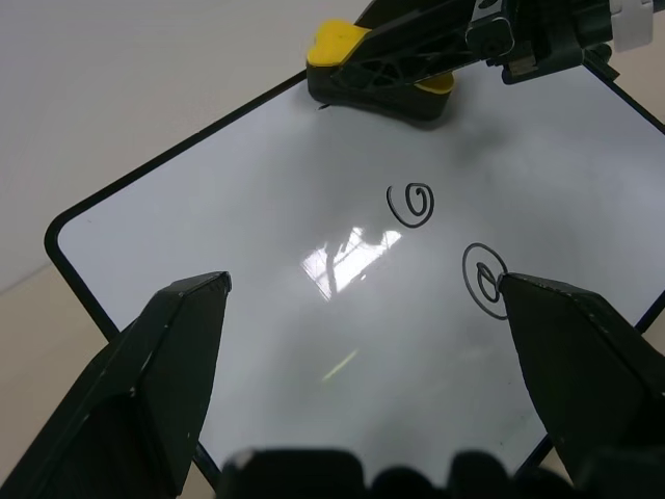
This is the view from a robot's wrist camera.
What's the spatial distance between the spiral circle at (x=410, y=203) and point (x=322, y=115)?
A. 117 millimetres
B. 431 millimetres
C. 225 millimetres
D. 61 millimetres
D
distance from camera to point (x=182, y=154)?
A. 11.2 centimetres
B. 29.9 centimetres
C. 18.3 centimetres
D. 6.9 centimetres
C
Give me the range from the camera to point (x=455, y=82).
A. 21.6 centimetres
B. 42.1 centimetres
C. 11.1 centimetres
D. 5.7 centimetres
A
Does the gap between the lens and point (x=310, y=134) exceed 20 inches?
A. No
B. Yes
A
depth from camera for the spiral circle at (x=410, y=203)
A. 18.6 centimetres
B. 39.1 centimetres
A
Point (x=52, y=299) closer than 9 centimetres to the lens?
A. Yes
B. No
B
